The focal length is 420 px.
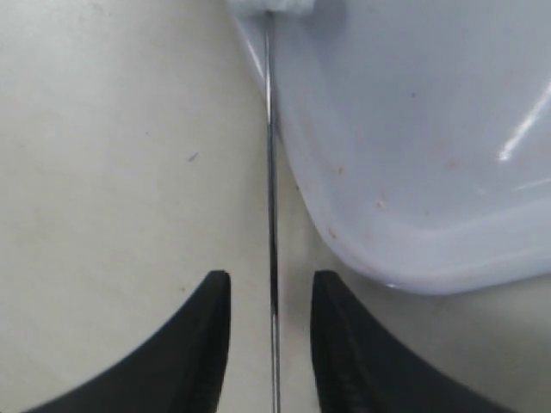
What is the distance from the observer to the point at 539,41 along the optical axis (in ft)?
0.342

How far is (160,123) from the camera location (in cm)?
14.6

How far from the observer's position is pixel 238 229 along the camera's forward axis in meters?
0.144

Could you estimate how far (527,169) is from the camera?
0.362ft

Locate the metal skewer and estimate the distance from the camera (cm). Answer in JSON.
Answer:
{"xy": [271, 172], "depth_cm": 13.6}

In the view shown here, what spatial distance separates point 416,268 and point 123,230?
105mm

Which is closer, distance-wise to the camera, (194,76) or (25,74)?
(194,76)

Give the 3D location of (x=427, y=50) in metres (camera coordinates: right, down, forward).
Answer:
(0.041, -0.037, 0.113)

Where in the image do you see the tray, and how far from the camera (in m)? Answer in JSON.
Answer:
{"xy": [413, 128], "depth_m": 0.118}

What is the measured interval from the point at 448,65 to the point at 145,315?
0.446 feet

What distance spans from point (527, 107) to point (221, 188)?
0.091 metres

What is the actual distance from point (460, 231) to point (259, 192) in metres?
0.061

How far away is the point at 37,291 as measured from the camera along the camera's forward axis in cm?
18.2

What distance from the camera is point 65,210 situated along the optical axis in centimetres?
16.8

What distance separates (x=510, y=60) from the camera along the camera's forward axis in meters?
0.107

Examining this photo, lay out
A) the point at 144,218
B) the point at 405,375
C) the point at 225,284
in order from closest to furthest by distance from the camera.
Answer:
the point at 405,375 < the point at 225,284 < the point at 144,218

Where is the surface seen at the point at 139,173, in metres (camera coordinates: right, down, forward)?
(-0.048, -0.006, 0.153)

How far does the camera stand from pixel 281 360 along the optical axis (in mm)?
148

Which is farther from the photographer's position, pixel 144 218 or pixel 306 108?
pixel 144 218
